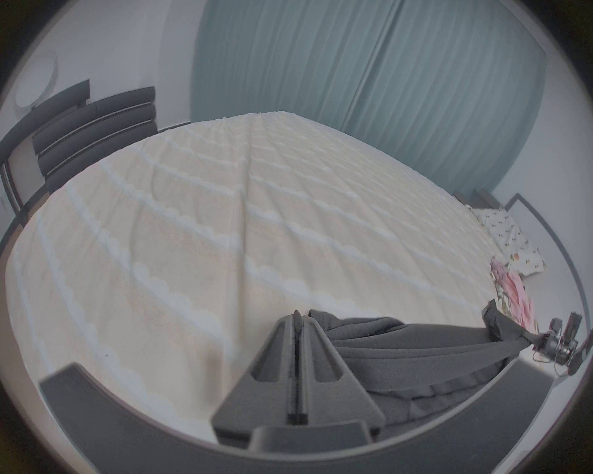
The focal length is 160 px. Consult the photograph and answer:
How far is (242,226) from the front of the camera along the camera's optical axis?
18.0 centimetres

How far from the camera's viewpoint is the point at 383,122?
1011 mm

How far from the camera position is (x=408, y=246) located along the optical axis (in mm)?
251

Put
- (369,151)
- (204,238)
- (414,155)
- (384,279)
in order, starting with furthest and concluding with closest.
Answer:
1. (414,155)
2. (369,151)
3. (384,279)
4. (204,238)

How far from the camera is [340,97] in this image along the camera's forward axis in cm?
99.0

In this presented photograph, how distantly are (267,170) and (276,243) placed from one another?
0.577ft

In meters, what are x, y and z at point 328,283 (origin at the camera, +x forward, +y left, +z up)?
(0.163, -0.034, -0.048)

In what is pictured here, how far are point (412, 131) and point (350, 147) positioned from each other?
2.903 feet

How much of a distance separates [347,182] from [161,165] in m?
0.38

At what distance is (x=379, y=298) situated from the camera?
165mm

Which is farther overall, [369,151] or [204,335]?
[369,151]

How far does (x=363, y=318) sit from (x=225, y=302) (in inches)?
5.17

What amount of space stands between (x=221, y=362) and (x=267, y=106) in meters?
1.71

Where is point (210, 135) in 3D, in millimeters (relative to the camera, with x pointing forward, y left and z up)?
(341, 219, 260)

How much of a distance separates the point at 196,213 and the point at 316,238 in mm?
153

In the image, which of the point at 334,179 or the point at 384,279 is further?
the point at 334,179

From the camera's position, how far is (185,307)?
11.0 cm

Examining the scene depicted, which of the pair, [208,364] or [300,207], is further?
[300,207]

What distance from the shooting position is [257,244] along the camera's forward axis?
0.17 metres

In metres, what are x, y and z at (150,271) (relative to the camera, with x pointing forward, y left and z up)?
(0.117, 0.135, -0.032)

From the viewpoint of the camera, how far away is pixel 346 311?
145mm

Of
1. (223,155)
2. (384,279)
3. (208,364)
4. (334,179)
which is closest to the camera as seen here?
(208,364)

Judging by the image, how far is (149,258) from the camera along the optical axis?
124mm
